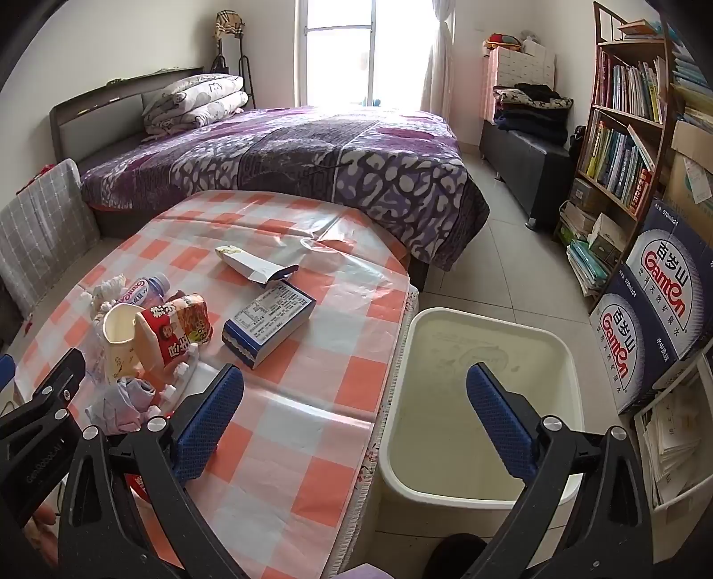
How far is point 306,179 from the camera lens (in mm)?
580

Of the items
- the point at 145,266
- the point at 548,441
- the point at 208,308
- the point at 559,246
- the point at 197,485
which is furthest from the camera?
the point at 559,246

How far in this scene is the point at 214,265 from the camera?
15.26 inches

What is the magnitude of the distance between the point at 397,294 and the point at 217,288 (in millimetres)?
246

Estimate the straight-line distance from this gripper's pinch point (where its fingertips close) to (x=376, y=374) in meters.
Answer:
0.142

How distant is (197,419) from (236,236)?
418 mm

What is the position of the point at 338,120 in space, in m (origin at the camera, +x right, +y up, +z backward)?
(-0.070, 0.654, -0.910)

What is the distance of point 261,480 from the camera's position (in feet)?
0.586

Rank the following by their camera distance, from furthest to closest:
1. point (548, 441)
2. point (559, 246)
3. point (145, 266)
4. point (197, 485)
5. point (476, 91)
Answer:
point (476, 91), point (559, 246), point (145, 266), point (197, 485), point (548, 441)

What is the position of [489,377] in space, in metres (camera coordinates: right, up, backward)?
(0.050, -0.033, -0.092)

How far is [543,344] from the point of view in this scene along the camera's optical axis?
0.995 ft

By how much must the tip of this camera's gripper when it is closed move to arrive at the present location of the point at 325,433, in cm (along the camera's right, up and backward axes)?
(-2.8, -8.7, -8.7)

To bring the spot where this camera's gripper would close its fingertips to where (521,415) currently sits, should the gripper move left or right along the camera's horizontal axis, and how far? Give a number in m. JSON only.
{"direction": "right", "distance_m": 0.052}

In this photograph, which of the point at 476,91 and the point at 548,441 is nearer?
the point at 548,441

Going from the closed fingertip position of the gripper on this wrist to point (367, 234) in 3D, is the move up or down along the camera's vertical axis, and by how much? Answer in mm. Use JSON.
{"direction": "up", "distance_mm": 135}

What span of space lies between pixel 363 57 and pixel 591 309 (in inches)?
104.05

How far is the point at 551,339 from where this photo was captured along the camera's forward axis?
0.294 metres

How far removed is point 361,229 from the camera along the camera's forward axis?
1.594 feet

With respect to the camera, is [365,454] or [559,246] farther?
[559,246]

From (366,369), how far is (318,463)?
0.348ft

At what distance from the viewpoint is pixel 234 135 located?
0.812 meters

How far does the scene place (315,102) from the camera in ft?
7.486

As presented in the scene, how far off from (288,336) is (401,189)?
396mm

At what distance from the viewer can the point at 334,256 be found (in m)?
0.397

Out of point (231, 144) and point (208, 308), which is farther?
point (231, 144)

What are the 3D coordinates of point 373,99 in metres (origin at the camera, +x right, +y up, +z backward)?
(0.158, 1.829, -2.160)

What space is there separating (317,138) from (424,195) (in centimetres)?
34.4
